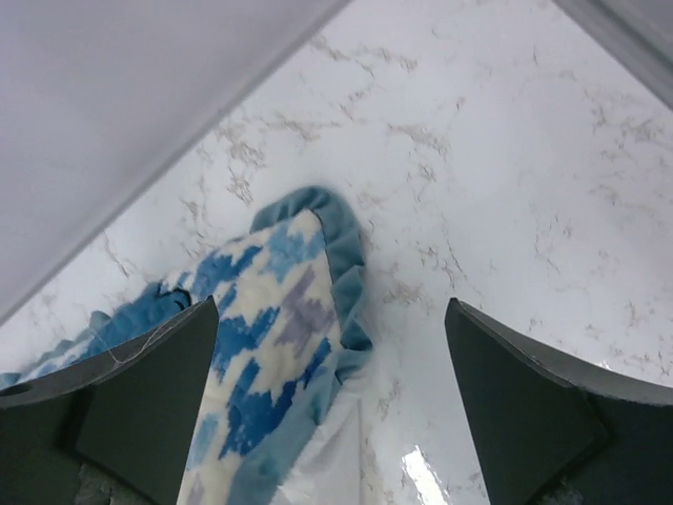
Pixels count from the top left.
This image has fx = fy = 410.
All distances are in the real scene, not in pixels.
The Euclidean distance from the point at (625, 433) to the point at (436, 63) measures 0.42 m.
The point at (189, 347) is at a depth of 0.12 m.
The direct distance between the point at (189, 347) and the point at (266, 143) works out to 0.41 m.
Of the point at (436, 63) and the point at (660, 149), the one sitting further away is the point at (436, 63).
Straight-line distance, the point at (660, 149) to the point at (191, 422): 0.37 m.
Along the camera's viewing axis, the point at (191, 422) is 0.12 m out.
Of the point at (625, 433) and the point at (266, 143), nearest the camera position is the point at (625, 433).
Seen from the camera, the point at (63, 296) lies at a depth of 0.65 m.
